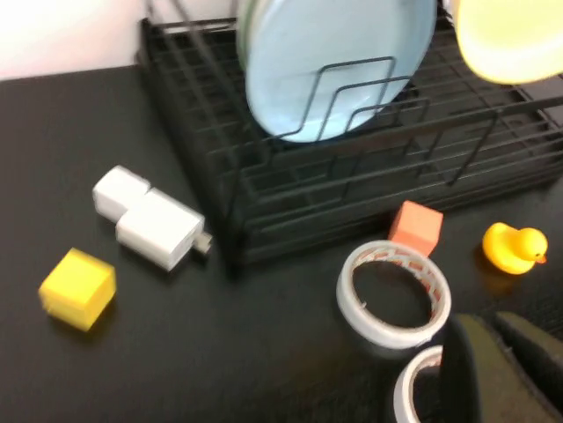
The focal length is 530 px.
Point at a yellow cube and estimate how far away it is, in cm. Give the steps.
Position in the image: (76, 291)
Edges: (57, 317), (99, 260)
Apparent size = √((99 − 57)² + (317 − 260)²) = 71 px
Actual size ≈ 5.2 cm
Distance = focal length × actual size ÷ apparent size = 530 × 5.2 ÷ 71 = 38.8 cm
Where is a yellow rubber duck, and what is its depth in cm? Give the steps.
Position in the image: (511, 248)
Edges: (510, 273), (518, 229)
Apparent size = √((518 − 510)² + (273 − 229)²) = 45 px
Actual size ≈ 4.2 cm
Distance = focal length × actual size ÷ apparent size = 530 × 4.2 ÷ 45 = 49.5 cm
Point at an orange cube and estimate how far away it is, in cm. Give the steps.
Position in the image: (415, 229)
Edges: (395, 219), (439, 236)
Apparent size = √((439 − 395)² + (236 − 219)²) = 47 px
Actual size ≈ 4.1 cm
Distance = focal length × actual size ÷ apparent size = 530 × 4.1 ÷ 47 = 46.2 cm
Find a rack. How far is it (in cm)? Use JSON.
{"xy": [460, 140], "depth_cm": 61.3}
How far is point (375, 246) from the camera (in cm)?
47.6
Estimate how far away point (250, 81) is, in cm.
46.0
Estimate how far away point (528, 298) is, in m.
0.494
